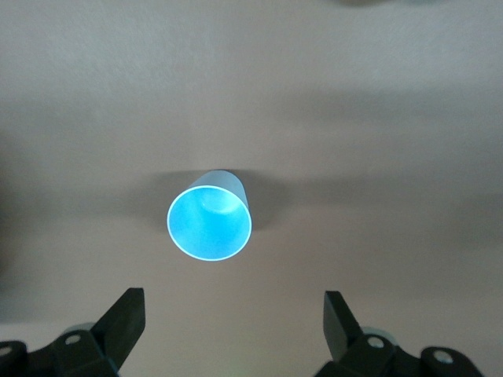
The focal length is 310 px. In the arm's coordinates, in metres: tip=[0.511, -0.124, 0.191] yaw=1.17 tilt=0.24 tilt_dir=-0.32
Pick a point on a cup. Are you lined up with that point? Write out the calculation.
Cup: pixel (208, 221)
Spot straight below the gripper: (241, 189)
Error right in the image ≈ -0.036 m
Error up in the image ≈ -0.030 m
Image right, in the arm's axes = (cos(yaw), sin(yaw)) = (cos(1.17), sin(1.17)) = (0.390, 0.921)
Image up, in the arm's axes = (-sin(yaw), cos(yaw)) = (-0.921, 0.390)
Move = error right × image right + error up × image up = -0.036 × (0.390, 0.921) + (-0.030) × (-0.921, 0.390) = (0.014, -0.045) m
Goal = tip + move = (0.511, -0.124) + (0.014, -0.045) = (0.525, -0.169) m
Length of the move = √(0.014² + (-0.045)²) = 0.047 m
Lined up (within 0.02 m)? 0.047 ≥ 0.02, so no
